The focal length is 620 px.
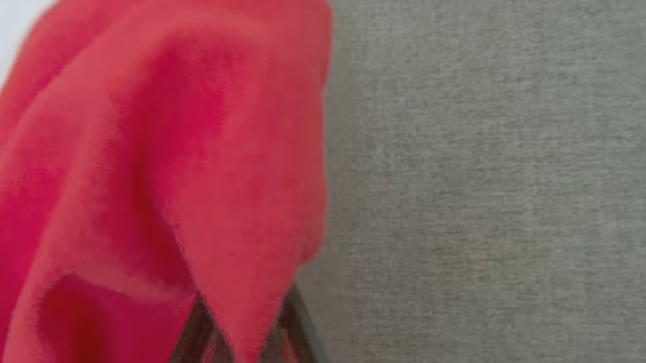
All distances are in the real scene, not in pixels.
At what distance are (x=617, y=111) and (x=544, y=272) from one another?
4.4cm

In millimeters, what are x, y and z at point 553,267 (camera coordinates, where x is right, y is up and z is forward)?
(55, -21, 152)

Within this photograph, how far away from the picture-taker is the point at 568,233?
0.504 feet

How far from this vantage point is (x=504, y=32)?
170 millimetres

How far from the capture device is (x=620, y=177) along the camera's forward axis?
0.156 m

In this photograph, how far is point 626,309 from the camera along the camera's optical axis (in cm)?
14.8

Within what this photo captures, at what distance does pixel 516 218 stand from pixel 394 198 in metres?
0.030

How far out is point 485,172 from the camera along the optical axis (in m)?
0.160

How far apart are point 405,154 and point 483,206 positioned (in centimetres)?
2.4

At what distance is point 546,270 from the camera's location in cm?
15.2

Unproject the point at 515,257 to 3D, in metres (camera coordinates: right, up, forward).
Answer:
(0.046, -0.019, 0.154)

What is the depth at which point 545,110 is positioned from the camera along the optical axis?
0.533ft

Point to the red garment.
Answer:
[93,188]

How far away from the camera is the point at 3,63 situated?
112 mm

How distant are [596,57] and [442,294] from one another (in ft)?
0.236
